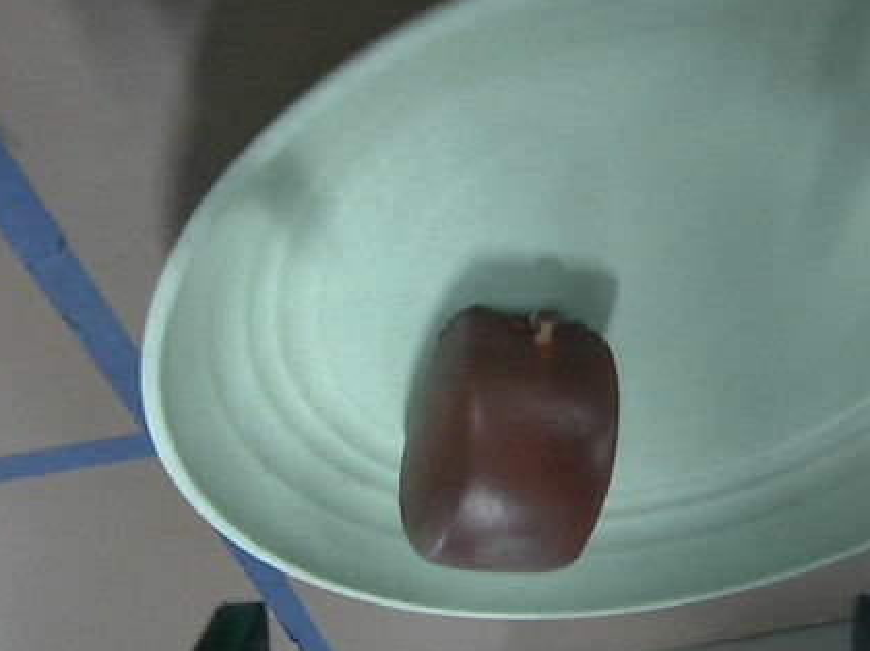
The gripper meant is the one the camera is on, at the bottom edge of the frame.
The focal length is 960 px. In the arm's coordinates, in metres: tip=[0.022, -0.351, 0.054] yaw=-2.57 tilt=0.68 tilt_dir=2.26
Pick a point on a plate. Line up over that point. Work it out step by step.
Plate: at (813, 156)
Spot straight below the gripper: (532, 484)
Error right in the picture ≈ 0.057 m
Error up in the picture ≈ 0.043 m
Picture right, in the arm's axes = (cos(yaw), sin(yaw)) = (cos(-2.57), sin(-2.57)) = (-0.841, -0.541)
Picture up, in the arm's axes = (-sin(yaw), cos(yaw)) = (0.541, -0.841)
Move = error right × picture right + error up × picture up = 0.057 × (-0.841, -0.541) + 0.043 × (0.541, -0.841) = (-0.025, -0.067) m
Target = tip + move = (0.022, -0.351) + (-0.025, -0.067) = (-0.003, -0.418) m
Length of the move = √((-0.025)² + (-0.067)²) = 0.072 m
Lined up before the move (within 0.02 m)? 0.072 ≥ 0.02, so no
